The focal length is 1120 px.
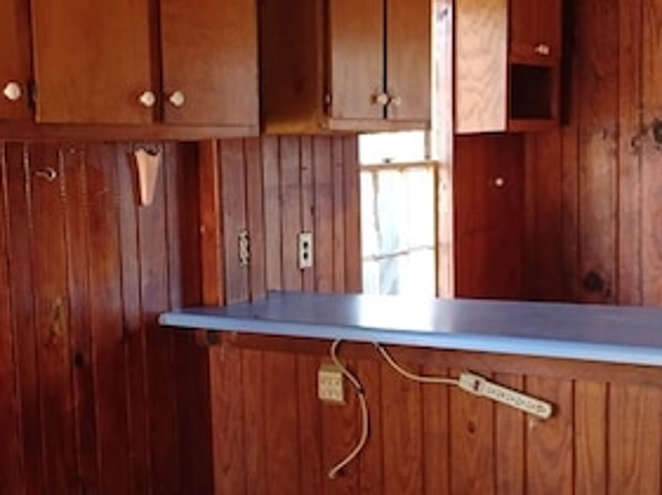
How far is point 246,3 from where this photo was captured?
303cm

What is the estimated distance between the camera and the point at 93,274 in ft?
9.84

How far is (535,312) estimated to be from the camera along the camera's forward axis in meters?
3.08

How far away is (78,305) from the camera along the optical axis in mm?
2949

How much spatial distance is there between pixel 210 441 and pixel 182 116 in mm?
1114

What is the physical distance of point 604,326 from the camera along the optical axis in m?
2.81

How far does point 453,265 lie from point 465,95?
68 centimetres

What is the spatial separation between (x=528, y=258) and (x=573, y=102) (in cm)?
72

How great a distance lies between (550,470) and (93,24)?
5.08ft

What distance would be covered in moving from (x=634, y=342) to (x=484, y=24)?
226cm

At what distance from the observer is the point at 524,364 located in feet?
9.27

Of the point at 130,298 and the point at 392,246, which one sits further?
the point at 392,246

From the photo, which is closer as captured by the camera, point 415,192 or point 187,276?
point 187,276

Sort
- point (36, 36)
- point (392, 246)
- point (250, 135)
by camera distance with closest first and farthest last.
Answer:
point (36, 36) < point (250, 135) < point (392, 246)

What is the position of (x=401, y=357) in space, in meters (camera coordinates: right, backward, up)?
(0.19, -3.01, -0.29)

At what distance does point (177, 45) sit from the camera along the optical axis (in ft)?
9.22

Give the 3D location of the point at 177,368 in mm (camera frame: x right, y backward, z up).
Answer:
(-459, -3313, -364)

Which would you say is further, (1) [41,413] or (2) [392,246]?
(2) [392,246]

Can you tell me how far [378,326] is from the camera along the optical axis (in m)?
2.87

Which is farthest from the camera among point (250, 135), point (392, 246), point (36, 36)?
point (392, 246)

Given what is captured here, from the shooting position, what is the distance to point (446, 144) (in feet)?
15.3

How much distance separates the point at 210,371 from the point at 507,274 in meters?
2.07

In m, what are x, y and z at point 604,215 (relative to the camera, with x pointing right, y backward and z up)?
(1.19, -5.12, 0.13)
